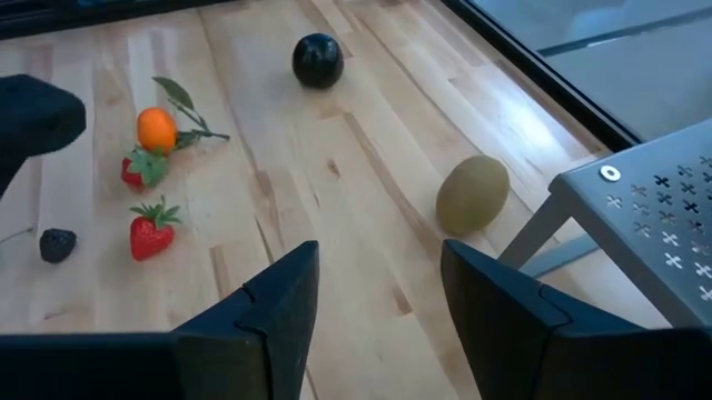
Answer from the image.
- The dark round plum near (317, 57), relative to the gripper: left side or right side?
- Left.
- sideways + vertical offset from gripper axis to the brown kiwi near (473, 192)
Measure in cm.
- The alignment correction needed for the brown kiwi near (473, 192) in the end effector's frame is 8.3 cm right and 4.1 cm down.
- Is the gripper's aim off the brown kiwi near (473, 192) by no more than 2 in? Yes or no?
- No.
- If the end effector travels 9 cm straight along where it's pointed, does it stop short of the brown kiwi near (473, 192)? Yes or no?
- Yes.
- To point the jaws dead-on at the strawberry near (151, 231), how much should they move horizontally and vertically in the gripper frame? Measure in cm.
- The sideways and vertical offset from the gripper's axis to the strawberry near (151, 231) is 16.6 cm left and 6.7 cm down.
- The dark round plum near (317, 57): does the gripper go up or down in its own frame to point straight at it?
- In the end effector's frame, the vertical direction toward the dark round plum near (317, 57) is up.
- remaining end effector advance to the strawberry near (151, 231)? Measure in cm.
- Approx. 15.5 cm.
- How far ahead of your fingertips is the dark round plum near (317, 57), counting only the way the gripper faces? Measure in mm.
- The dark round plum near (317, 57) is 325 mm ahead.
